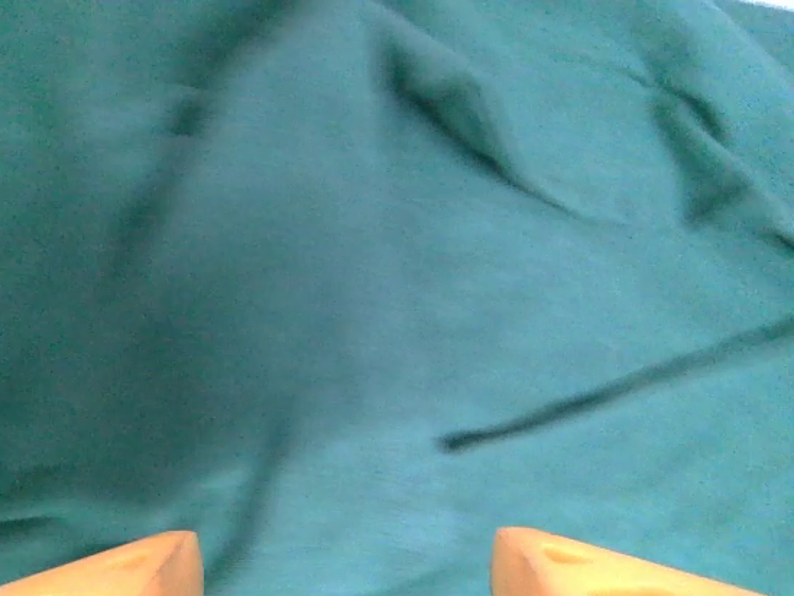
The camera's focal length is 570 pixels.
**Question:** Depth to the green cloth at (210, 256), please. I need it in mm. No need to be exact.
**Answer:** It's 171 mm away.

**Question:** Move the jaws to point at the green cloth at (210, 256): how far each way? I need it in mm. No need to be exact.
**Answer:** Roughly 40 mm to the left and 22 mm up.

